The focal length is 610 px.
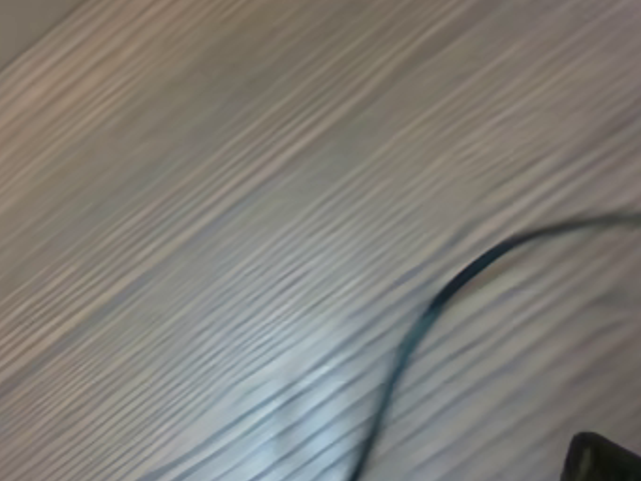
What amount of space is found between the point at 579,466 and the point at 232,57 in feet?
0.96

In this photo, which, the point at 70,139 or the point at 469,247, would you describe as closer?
the point at 469,247

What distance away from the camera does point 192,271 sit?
1.031ft

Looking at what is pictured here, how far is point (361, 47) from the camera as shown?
32.3 cm

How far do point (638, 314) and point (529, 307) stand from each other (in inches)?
1.71

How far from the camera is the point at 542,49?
305 mm

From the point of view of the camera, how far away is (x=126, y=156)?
13.31 inches

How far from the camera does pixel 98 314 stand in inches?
12.57

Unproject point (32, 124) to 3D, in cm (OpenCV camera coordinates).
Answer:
(-17.5, -7.0, 35.6)

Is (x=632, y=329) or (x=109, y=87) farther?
(x=109, y=87)

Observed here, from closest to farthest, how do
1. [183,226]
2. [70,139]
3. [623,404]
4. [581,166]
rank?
[623,404], [581,166], [183,226], [70,139]

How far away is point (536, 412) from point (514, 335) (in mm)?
33

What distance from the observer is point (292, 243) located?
307mm

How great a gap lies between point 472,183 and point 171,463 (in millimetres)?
199

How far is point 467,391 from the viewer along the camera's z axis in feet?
0.91

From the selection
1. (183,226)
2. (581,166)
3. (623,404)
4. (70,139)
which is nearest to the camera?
(623,404)

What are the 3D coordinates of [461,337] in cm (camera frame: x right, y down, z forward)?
(6.3, 4.4, 28.2)

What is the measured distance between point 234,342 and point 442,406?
103 mm

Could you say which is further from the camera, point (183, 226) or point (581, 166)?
point (183, 226)

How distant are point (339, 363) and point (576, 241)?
0.12 m

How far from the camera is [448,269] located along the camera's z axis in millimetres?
290

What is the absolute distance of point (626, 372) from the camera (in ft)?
0.87

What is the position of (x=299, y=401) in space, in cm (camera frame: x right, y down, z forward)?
(-1.0, 7.6, 28.9)
